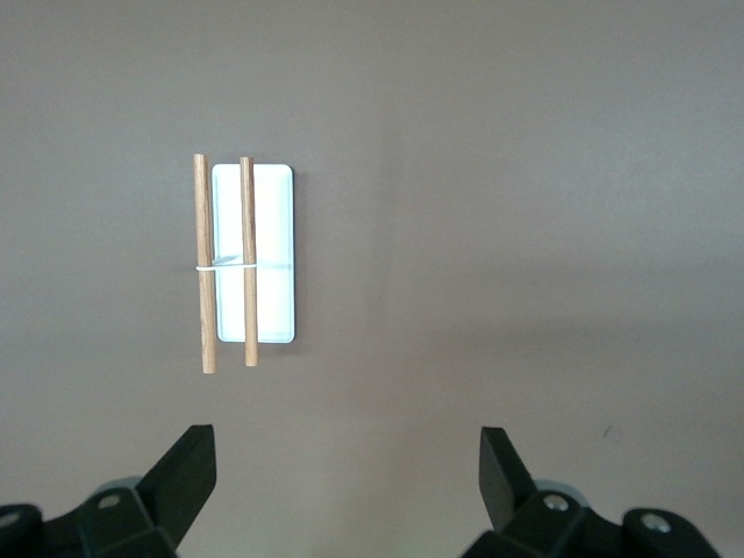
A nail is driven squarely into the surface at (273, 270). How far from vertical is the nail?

1 deg

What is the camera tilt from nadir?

7 deg

